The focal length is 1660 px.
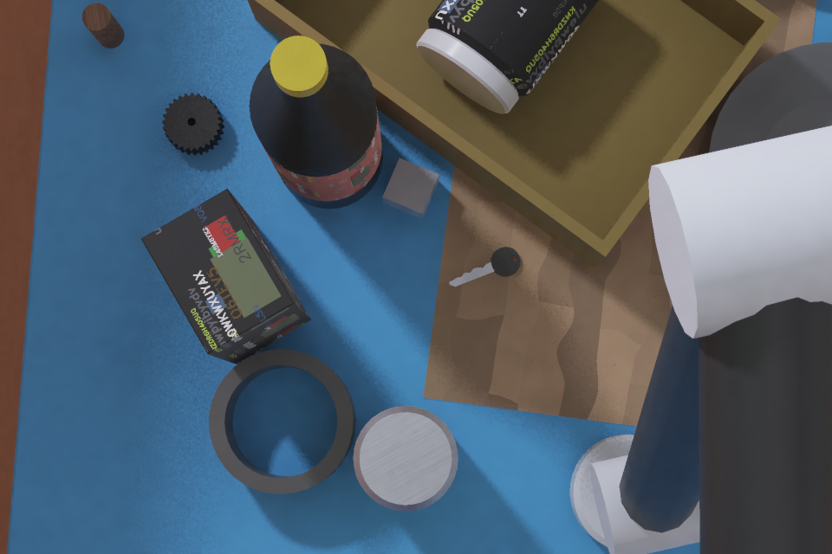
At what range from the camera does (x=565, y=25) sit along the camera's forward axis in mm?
1122

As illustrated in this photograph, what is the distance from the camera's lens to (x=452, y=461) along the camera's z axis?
1044mm

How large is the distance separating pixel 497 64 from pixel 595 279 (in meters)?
0.175

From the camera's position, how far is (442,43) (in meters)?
1.110

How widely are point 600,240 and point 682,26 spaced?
0.190 meters

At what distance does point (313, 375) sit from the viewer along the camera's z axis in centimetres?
117.0

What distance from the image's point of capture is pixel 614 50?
1.187 meters

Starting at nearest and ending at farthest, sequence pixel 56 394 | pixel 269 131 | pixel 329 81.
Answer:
pixel 329 81, pixel 269 131, pixel 56 394

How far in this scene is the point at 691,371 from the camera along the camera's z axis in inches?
26.53

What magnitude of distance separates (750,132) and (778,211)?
0.651 m

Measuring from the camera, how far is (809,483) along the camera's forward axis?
566mm

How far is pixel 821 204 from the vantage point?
21.25 inches

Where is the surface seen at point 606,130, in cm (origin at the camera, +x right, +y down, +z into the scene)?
(13.5, -10.4, 118.2)

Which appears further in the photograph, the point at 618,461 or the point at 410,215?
the point at 410,215

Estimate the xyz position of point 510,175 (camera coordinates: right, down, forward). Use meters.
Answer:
(0.063, -0.068, 1.106)

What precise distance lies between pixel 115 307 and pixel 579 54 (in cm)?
37.5

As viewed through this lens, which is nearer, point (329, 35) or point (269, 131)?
point (269, 131)
